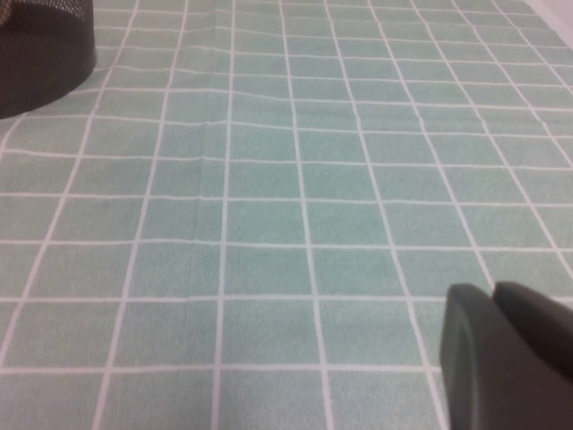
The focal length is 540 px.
How much distance separates the camera from the spot at pixel (16, 116) in inches? Reply in plain English. -> In this image, the depth of the spot at pixel (16, 116) is roughly 17.8 inches.
what is distance of the spot at pixel (308, 189) to the camera
[inches] Reply in plain English. -> The camera is separated from the spot at pixel (308, 189) by 16.2 inches.
Quick one: depth of the spot at pixel (434, 121) in inches? Reply in plain English. -> From the viewpoint of this photo, the spot at pixel (434, 121) is 20.0 inches away.
